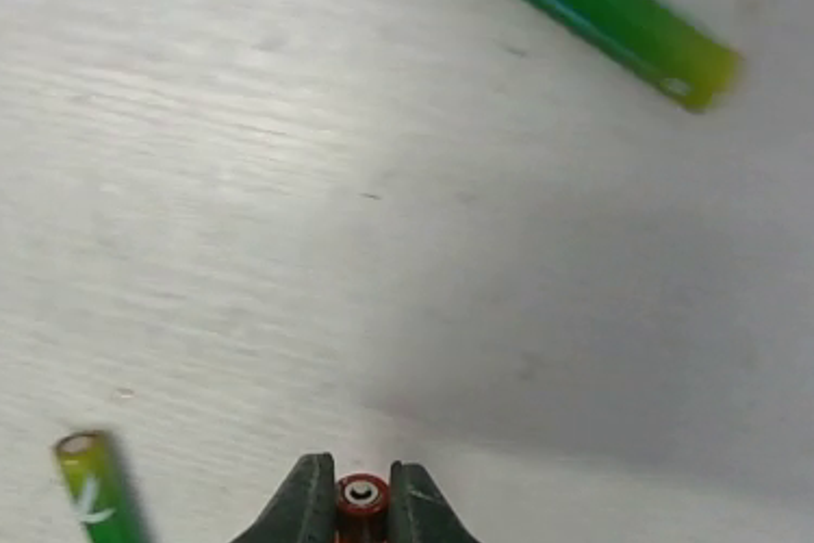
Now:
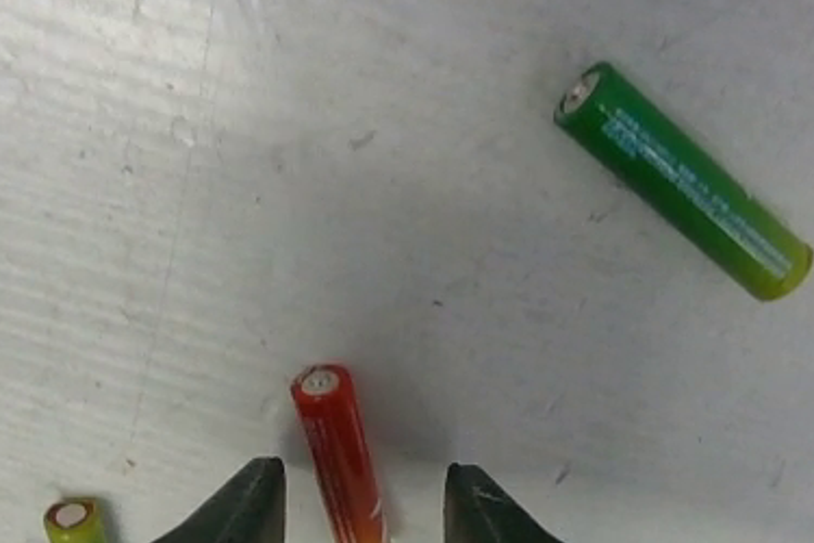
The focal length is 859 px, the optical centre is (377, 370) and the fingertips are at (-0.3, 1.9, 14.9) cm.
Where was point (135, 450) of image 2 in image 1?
[128, 378]
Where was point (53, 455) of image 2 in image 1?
[58, 389]
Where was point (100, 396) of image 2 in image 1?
[90, 325]
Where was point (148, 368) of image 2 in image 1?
[125, 292]
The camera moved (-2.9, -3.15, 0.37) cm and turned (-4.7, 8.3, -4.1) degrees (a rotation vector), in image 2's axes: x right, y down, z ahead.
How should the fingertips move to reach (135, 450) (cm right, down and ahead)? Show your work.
In image 1: (128, 378)
Lens distortion: small
Without the rotation = (128, 378) rotated by (4.7, -8.3, 4.1) degrees = (-12, 282)
Parallax in y = 282 − 450 = -168 px
Pixels from centre = 282 − 370 = -88 px
Depth = (focal length × move down − pixels from centre × move ahead) / parallax = (859 × (-3.15) − (-88) × 0.37) / (-168) = (-2705.85 − (-32.56)) / (-168) = -2673.29 / (-168) = 15.9 cm
Right of the camera = (x − centre x) × depth / focal length = (135 − 377) × 15.9 / 859 = -4.5 cm
Down from the camera = (y − centre y) × depth / focal length = (450 − 370) × 15.9 / 859 = 1.5 cm
From the fingertips = (right, down, depth) − fingertips = (-4.5, 1.5, 15.9) − (-0.3, 1.9, 14.9) = (-4.2, -0.4, 1.0) cm
Between the fingers? maybe
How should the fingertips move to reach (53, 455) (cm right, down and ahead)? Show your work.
In image 1: (58, 389)
Lens distortion: small
Without the rotation = (58, 389) rotated by (4.7, -8.3, 4.1) degrees = (-92, 288)
Parallax in y = 288 − 455 = -167 px
Pixels from centre = 288 − 370 = -82 px
Depth = (focal length × move down − pixels from centre × move ahead) / parallax = (859 × (-3.15) − (-82) × 0.37) / (-167) = (-2705.85 − (-30.34)) / (-167) = -2675.51 / (-167) = 16.0 cm
Right of the camera = (x − centre x) × depth / focal length = (53 − 377) × 16.0 / 859 = -6.0 cm
Down from the camera = (y − centre y) × depth / focal length = (455 − 370) × 16.0 / 859 = 1.6 cm
From the fingertips = (right, down, depth) − fingertips = (-6.0, 1.6, 16.0) − (-0.3, 1.9, 14.9) = (-5.7, -0.3, 1.1) cm
Between the fingers? no
